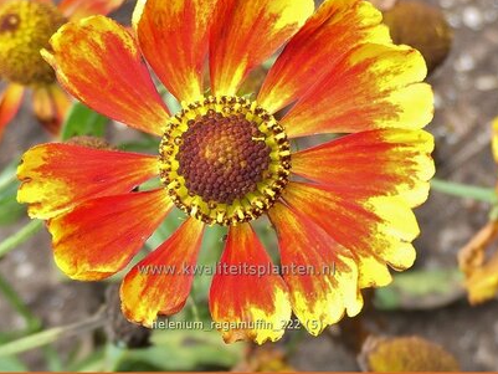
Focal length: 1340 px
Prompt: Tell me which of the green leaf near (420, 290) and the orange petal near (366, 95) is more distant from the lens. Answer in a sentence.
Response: Ranking the green leaf near (420, 290) and the orange petal near (366, 95) by depth, the farther comes out as the green leaf.

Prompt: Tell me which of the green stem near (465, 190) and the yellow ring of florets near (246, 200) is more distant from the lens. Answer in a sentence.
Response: Ranking the green stem near (465, 190) and the yellow ring of florets near (246, 200) by depth, the farther comes out as the green stem.

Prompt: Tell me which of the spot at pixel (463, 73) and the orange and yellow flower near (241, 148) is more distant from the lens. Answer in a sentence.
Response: Ranking the spot at pixel (463, 73) and the orange and yellow flower near (241, 148) by depth, the farther comes out as the spot at pixel (463, 73).

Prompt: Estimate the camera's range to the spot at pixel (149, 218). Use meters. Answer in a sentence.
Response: From where the picture was taken, the spot at pixel (149, 218) is about 0.206 meters away.

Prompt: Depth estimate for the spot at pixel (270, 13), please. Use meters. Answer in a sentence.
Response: The spot at pixel (270, 13) has a depth from the camera of 0.202 meters.

